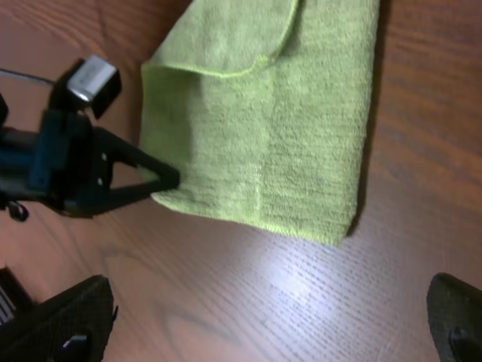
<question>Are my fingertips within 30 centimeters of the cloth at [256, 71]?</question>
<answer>Yes</answer>
